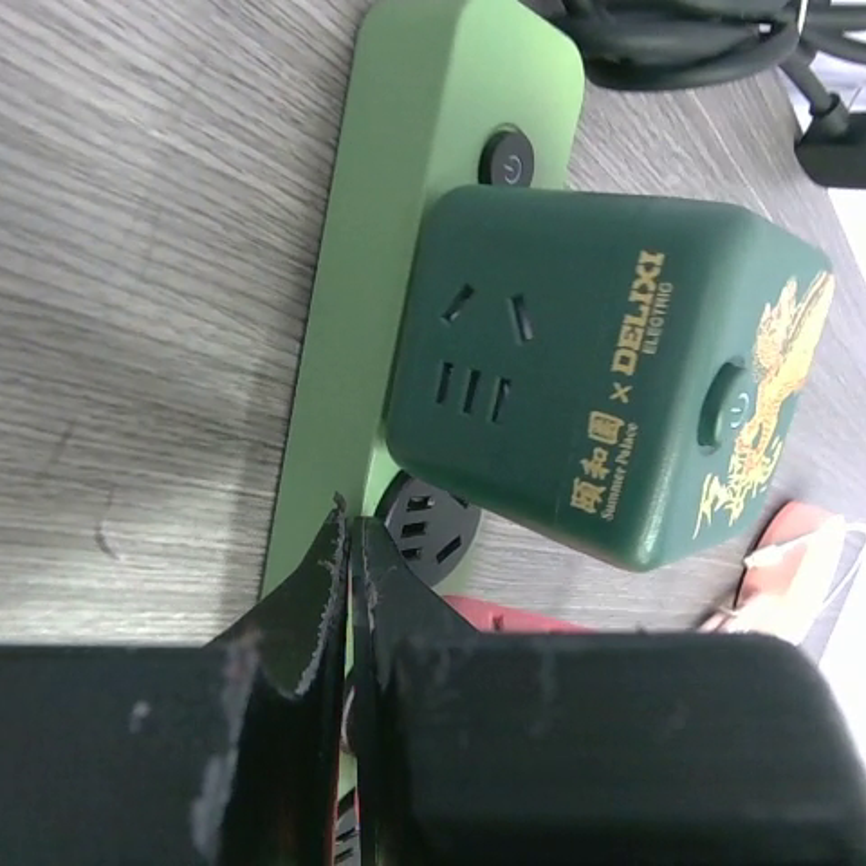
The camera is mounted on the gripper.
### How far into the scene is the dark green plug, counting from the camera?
10.9 cm.

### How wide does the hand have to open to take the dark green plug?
7.5 cm.

